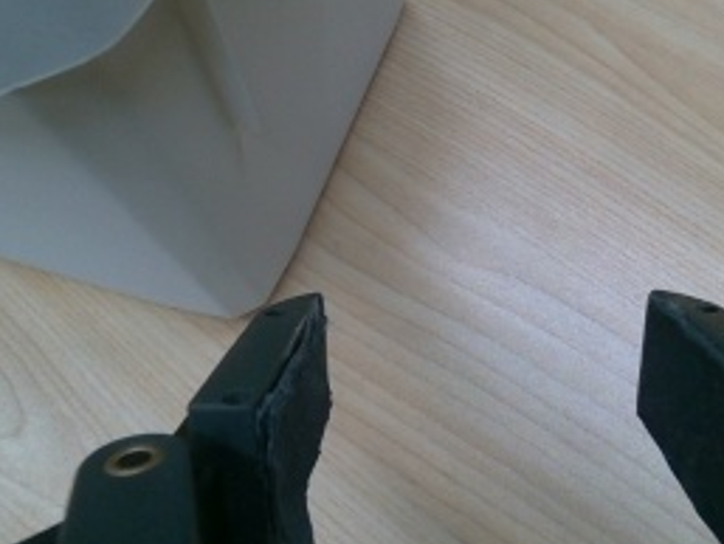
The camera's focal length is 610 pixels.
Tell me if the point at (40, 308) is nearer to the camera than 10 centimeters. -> no
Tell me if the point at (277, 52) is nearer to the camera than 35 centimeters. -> yes
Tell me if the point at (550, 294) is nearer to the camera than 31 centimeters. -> yes
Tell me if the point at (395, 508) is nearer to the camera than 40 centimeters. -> yes
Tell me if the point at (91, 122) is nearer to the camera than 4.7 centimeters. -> no
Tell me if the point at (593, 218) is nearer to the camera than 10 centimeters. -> no
